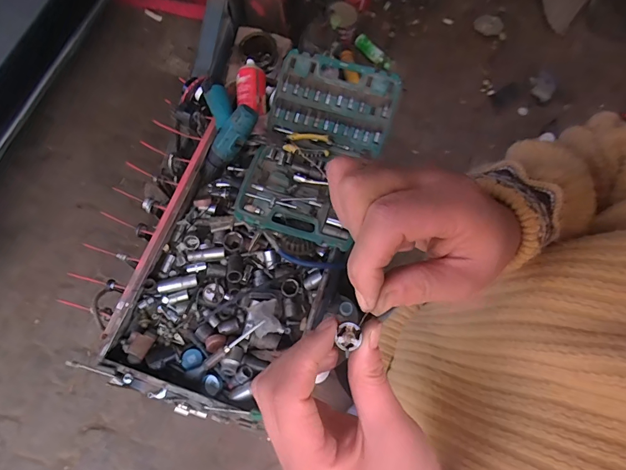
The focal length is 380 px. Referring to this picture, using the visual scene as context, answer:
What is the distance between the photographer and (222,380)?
702 millimetres

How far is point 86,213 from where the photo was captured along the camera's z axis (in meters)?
1.439

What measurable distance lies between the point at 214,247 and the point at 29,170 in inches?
44.77

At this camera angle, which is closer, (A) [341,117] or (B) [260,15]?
(A) [341,117]

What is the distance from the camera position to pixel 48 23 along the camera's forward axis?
125.5 centimetres

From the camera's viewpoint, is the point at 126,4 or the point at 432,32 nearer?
the point at 126,4

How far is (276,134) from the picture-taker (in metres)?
0.799

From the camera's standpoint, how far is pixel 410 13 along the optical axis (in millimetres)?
1749

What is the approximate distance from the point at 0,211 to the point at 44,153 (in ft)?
0.861

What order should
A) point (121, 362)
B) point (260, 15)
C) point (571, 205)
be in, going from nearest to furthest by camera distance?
point (571, 205) → point (121, 362) → point (260, 15)

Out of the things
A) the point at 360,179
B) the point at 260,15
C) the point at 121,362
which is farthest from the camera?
the point at 260,15

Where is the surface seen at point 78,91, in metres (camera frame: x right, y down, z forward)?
(-0.887, -0.540, 1.425)

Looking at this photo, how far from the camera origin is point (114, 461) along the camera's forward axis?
1233 mm

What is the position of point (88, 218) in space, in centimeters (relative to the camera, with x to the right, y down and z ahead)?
(-84.4, -6.2, 142.2)

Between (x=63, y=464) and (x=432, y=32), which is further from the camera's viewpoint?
(x=432, y=32)

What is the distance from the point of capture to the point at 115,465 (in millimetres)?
1229

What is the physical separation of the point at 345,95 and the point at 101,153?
3.889 ft

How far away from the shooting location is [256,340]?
2.373ft

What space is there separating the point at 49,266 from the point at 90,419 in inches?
21.58

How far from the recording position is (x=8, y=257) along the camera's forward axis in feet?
4.528

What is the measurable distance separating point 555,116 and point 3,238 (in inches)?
95.93

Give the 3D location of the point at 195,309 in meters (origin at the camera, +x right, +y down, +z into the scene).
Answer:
(-0.229, 0.145, 0.739)

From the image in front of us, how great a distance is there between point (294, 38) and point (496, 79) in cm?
97.5
